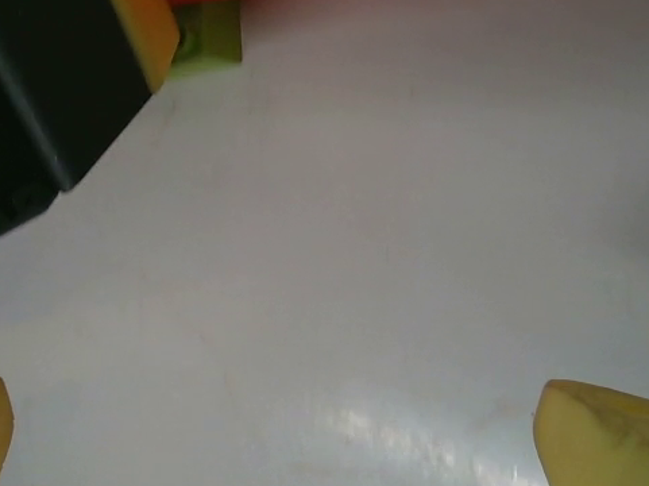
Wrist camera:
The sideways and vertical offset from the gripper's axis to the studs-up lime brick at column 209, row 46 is 0.022 m left and 0.042 m up.
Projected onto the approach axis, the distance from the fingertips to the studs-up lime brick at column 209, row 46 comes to 0.119 m.
